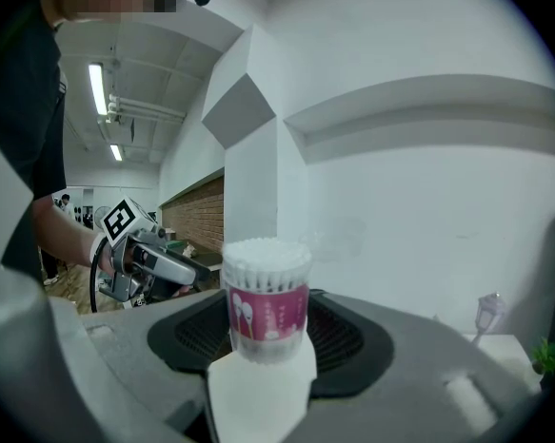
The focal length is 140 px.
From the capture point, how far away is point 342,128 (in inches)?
20.23

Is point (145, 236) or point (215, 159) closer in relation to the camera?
point (145, 236)

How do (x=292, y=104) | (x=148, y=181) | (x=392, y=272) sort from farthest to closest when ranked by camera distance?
(x=148, y=181), (x=292, y=104), (x=392, y=272)

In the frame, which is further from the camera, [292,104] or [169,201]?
[169,201]

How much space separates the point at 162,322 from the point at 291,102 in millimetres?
689

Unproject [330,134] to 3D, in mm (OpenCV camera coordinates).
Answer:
(234, -376, 549)

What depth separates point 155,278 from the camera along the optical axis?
0.646 feet

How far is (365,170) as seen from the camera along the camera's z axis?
0.476 metres

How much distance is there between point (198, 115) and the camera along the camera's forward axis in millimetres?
1363

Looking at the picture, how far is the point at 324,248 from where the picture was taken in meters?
0.595

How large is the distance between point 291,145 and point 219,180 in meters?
0.892

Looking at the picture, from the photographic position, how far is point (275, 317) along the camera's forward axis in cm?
7.9

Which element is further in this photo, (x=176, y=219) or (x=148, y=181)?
(x=148, y=181)

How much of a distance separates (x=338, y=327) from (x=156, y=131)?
13.742 feet

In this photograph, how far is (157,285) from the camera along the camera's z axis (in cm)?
19.8

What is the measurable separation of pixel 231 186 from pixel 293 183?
34.0cm

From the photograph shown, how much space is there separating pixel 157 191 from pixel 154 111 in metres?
3.025

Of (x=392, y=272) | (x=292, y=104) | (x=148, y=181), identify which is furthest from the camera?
(x=148, y=181)

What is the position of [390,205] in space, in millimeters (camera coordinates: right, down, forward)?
(391, -53, 425)

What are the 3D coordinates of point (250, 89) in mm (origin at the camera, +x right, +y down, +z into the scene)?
(-97, -510, 431)

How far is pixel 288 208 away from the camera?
54.4 cm

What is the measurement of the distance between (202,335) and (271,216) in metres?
0.464

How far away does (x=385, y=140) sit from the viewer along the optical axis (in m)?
0.414
